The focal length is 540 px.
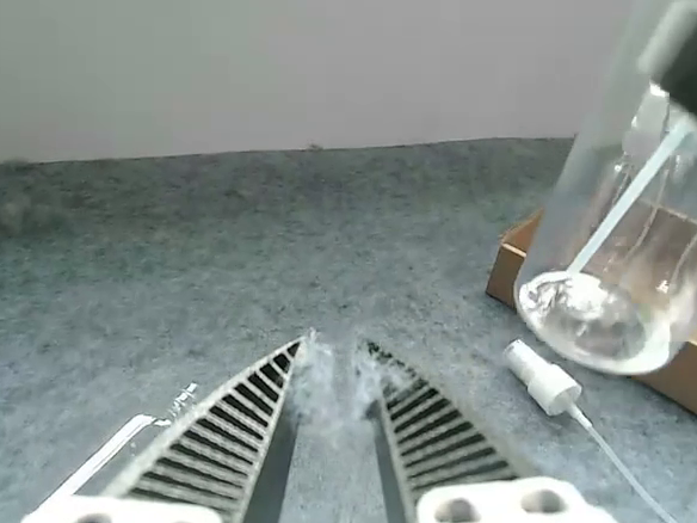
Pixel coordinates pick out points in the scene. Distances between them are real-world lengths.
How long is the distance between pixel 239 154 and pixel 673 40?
0.42m

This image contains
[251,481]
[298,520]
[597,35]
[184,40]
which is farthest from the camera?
[597,35]

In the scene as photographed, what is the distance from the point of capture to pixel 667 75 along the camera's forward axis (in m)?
0.09

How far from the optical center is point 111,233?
36.4 centimetres

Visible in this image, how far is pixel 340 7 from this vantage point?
43.1cm

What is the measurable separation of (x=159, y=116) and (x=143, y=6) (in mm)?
82

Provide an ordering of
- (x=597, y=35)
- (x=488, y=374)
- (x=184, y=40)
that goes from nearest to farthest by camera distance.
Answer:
(x=488, y=374) < (x=184, y=40) < (x=597, y=35)

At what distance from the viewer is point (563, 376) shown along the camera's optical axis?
28.6 centimetres

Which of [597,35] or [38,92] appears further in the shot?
[597,35]

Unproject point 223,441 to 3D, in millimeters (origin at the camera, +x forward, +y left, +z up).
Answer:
(98, 23, -33)

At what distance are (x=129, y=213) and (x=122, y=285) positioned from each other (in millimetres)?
80

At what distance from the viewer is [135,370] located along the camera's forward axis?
27.7 centimetres

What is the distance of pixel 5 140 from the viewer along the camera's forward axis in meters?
0.41

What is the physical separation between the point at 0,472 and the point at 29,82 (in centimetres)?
28.5

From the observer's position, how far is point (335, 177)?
1.527 ft

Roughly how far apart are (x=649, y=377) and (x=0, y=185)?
1.474 feet

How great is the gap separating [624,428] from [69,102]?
16.94 inches

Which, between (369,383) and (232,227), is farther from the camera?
(232,227)

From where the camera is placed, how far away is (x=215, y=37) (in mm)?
415

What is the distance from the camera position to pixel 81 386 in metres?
0.26

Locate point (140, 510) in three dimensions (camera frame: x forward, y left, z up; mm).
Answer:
(77, 30, -35)

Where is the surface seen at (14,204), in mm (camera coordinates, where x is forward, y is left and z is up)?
(375, 232, 39)

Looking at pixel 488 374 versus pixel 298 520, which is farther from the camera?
pixel 488 374
